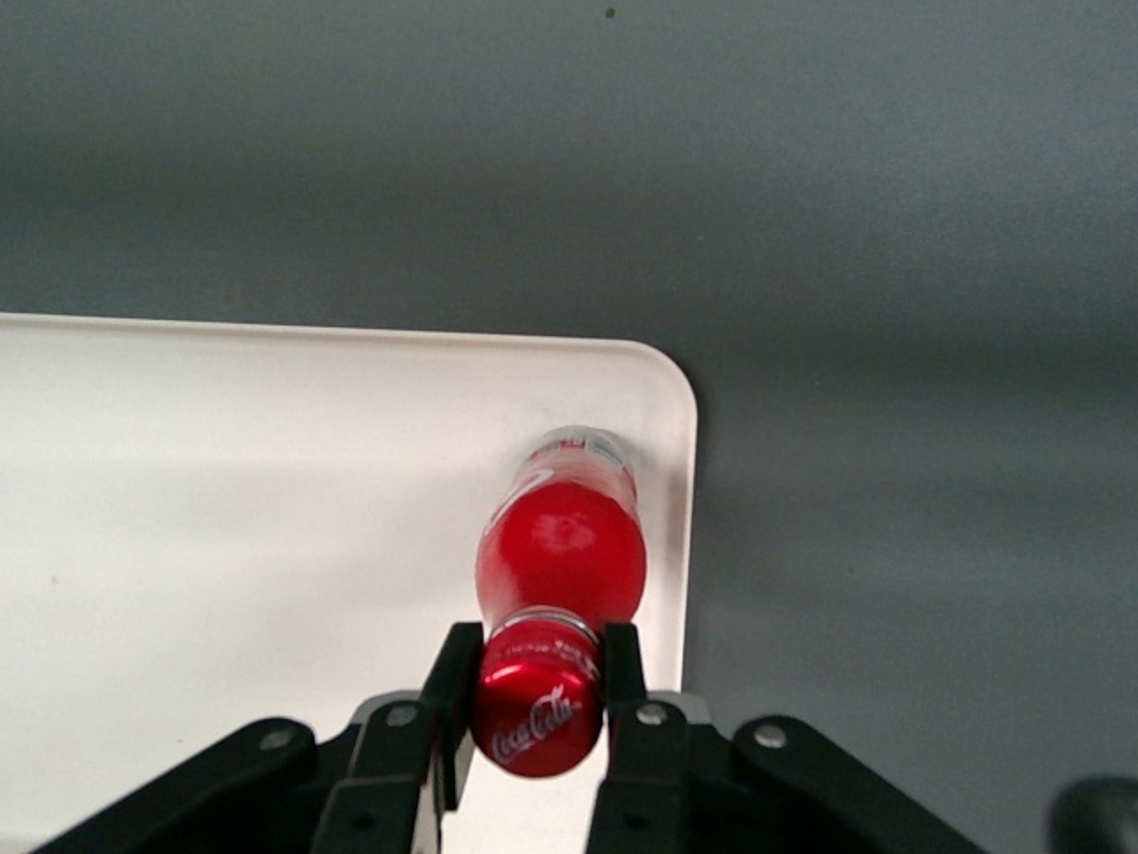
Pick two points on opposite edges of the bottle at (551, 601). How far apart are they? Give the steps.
Actual size ≈ 4.1 cm
Opposite edges: (478, 600), (636, 604)
Apparent size = √((636 − 478)² + (604 − 600)²) = 158 px
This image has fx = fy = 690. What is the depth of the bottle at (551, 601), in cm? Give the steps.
Distance from the camera = focal length × actual size ÷ apparent size = 690 × 4.1 ÷ 158 = 17.9 cm
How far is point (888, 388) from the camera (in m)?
0.314
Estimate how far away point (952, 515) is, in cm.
31.6
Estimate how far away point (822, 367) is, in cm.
31.5
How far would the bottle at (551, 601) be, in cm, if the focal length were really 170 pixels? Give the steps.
Distance from the camera = focal length × actual size ÷ apparent size = 170 × 4.1 ÷ 158 = 4.4 cm
